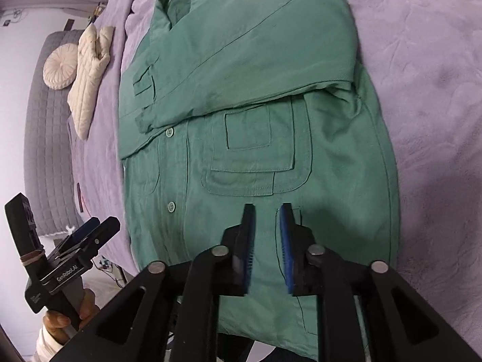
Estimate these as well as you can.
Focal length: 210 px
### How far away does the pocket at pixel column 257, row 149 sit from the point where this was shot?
approx. 18.9 cm

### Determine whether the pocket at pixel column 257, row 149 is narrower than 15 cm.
yes

